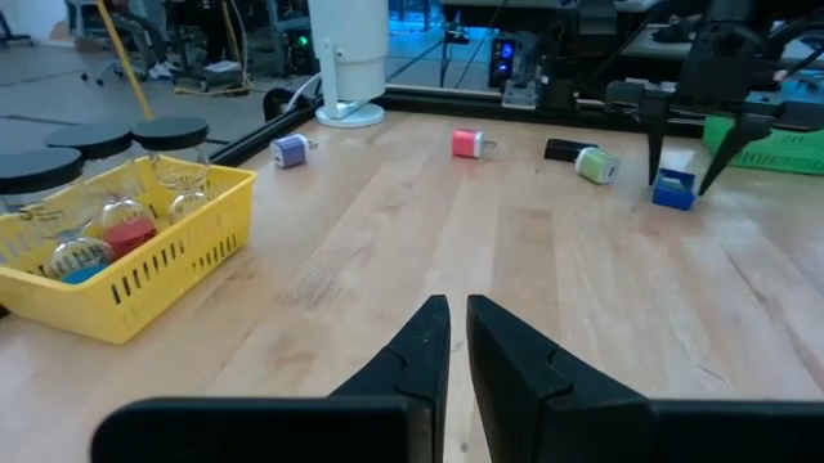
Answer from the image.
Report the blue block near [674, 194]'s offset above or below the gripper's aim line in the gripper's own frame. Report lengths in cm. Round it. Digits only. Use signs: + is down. 4
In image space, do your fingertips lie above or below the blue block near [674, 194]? below
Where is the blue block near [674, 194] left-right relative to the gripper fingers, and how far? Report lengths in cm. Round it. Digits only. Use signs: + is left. -24
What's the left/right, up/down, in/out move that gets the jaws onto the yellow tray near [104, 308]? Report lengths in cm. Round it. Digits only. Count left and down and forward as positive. [18, 6, 10]
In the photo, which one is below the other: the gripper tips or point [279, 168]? the gripper tips
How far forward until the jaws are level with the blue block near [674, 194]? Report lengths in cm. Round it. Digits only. 30
